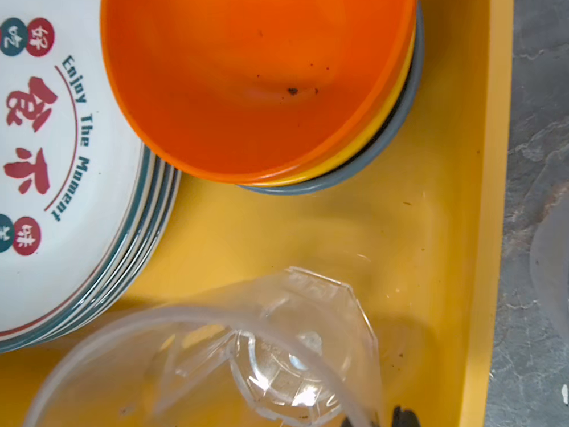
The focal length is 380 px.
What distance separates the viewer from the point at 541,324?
167mm

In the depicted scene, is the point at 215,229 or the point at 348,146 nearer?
the point at 348,146

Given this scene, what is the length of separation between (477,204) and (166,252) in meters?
0.17

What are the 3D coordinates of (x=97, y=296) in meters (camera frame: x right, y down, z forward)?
(-0.080, 0.035, 0.198)

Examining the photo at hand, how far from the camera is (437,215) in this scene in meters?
0.18

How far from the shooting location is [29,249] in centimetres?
23.2

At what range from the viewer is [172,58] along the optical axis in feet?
0.52

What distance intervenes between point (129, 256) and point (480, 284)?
0.15 meters

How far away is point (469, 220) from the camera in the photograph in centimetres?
12.5

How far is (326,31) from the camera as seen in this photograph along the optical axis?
147 mm

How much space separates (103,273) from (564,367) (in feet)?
0.72

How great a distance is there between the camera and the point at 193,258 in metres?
0.23

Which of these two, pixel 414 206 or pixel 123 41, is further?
pixel 414 206

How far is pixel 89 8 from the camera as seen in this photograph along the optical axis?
0.21 m

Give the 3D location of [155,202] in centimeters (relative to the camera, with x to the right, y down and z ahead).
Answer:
(-5.5, -0.5, 19.4)

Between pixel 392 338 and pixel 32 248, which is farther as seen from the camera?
pixel 32 248

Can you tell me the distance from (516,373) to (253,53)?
0.19 metres

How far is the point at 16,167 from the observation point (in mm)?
236

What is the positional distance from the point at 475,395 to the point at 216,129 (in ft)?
0.41

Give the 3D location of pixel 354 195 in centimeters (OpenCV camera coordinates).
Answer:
(3.7, -0.9, 19.6)

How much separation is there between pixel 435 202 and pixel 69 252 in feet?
0.59

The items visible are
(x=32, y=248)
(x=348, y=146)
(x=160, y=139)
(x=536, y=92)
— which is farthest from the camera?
(x=32, y=248)

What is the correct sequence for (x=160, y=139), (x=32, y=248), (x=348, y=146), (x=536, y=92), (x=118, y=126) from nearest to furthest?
1. (x=348, y=146)
2. (x=160, y=139)
3. (x=536, y=92)
4. (x=118, y=126)
5. (x=32, y=248)
